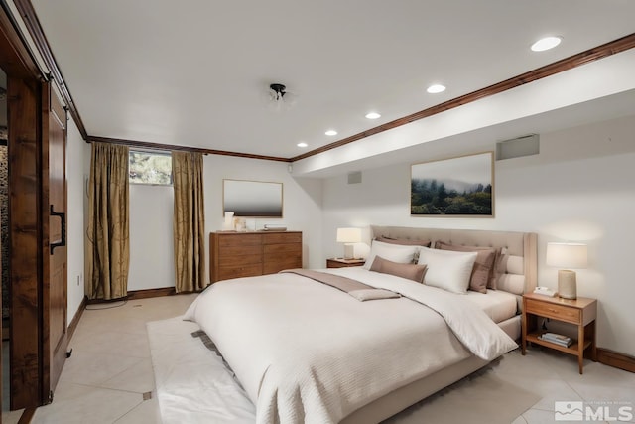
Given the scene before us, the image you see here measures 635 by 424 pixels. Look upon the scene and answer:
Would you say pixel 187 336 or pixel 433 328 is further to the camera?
pixel 187 336

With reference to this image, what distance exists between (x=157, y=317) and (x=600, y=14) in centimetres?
489

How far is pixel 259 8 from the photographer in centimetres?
183

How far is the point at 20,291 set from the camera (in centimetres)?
211

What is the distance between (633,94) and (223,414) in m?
3.42

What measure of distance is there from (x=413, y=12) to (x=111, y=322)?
4.37m

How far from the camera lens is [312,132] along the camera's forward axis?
4332 millimetres

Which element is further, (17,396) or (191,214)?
(191,214)

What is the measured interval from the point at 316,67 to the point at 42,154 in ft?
6.43

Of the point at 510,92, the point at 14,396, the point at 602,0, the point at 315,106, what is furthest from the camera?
the point at 315,106

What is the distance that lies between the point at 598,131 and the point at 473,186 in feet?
4.04

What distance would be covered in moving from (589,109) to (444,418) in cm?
246

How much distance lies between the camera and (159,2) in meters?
1.78

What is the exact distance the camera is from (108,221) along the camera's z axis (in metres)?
4.73

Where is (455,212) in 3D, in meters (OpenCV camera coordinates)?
(1.70, 0.00, 4.06)

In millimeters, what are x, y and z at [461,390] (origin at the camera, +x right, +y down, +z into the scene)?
(1061, 1312, 2432)

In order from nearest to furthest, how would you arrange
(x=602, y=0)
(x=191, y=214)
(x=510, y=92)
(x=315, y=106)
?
(x=602, y=0) < (x=510, y=92) < (x=315, y=106) < (x=191, y=214)

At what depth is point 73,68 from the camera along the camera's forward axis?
2.56 m

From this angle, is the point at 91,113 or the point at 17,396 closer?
the point at 17,396

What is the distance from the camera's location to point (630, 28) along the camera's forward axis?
196 cm

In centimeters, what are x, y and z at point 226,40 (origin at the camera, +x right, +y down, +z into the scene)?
(-59, -111, 215)

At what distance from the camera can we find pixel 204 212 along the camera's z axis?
17.9 feet

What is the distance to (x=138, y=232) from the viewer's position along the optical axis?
16.5 feet
